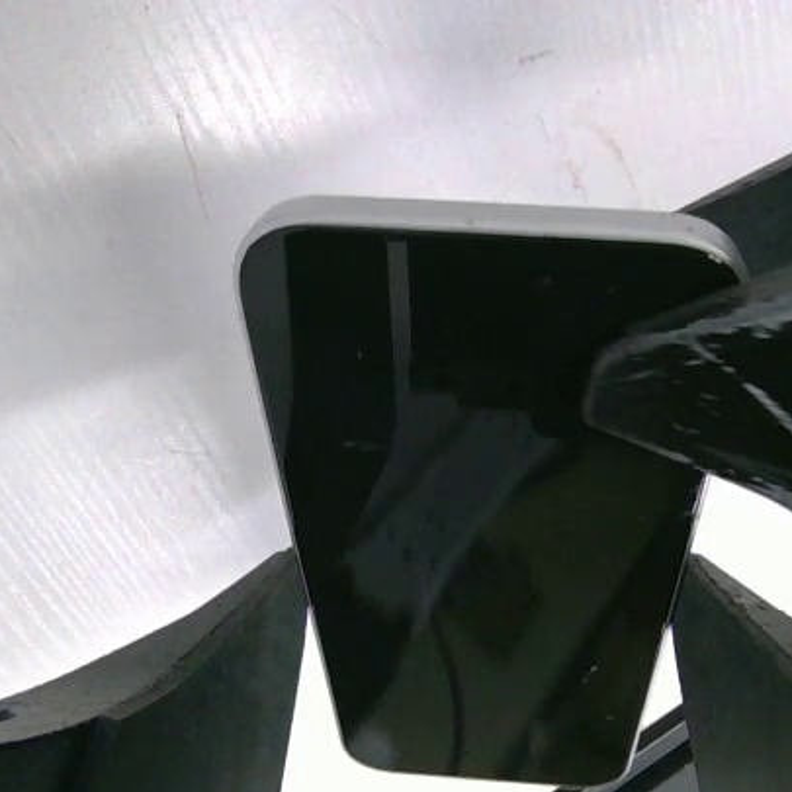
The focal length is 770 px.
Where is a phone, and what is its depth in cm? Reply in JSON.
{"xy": [489, 542], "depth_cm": 13.3}
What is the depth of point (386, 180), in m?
0.201
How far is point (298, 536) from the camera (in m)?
0.135
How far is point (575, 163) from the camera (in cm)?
22.4
